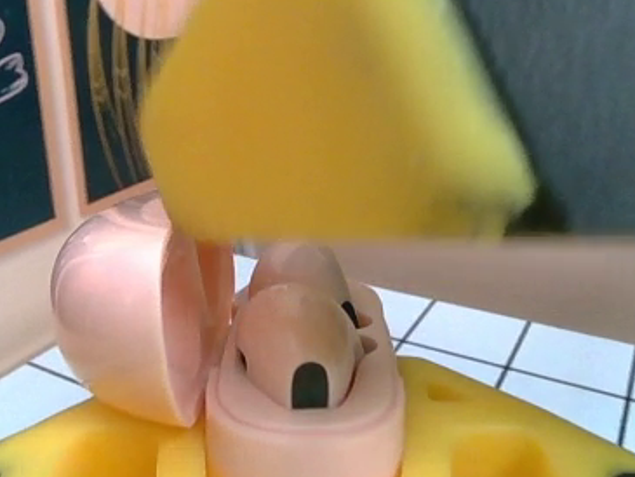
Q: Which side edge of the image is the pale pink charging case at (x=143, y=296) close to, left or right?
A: left
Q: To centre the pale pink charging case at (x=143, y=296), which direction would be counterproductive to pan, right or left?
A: right
